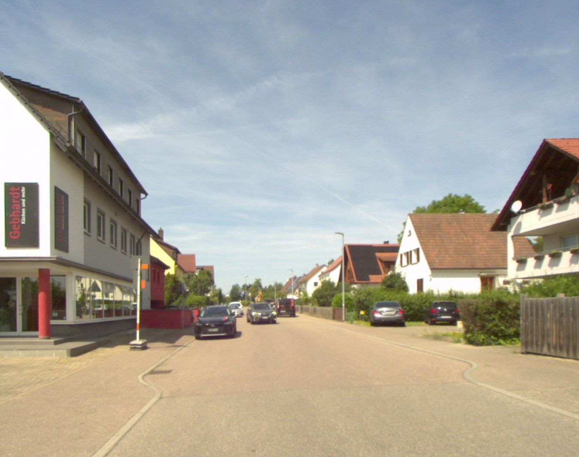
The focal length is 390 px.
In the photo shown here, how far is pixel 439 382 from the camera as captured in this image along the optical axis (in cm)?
762

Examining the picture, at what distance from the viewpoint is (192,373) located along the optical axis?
29.8 ft

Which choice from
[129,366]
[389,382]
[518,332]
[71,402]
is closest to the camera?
[71,402]

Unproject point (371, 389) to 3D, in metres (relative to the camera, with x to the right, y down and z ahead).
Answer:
(1.52, 3.01, 7.10)

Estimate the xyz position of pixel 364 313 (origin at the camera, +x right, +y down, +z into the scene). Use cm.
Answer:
(497, 583, 2664)

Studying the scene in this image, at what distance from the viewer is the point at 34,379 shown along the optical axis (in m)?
8.05

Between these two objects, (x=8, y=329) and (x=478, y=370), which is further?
(x=8, y=329)

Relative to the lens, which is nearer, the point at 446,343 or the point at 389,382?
the point at 389,382

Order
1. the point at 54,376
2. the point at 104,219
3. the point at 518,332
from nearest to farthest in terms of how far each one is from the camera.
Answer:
the point at 54,376 < the point at 518,332 < the point at 104,219

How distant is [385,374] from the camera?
852cm

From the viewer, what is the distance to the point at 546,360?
9.18m

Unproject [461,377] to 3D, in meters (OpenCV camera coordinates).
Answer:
(3.54, 3.11, 8.12)

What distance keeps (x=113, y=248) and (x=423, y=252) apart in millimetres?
25279

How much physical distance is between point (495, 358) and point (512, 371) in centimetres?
193

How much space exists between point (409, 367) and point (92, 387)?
7283 millimetres

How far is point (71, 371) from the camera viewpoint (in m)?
8.97

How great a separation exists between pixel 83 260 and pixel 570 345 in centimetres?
1513

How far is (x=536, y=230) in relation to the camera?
2462 centimetres

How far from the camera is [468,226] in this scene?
1458 inches

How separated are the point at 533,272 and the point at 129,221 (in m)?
23.6

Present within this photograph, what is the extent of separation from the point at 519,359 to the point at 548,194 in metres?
17.5

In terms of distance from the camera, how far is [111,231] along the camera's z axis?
18772mm
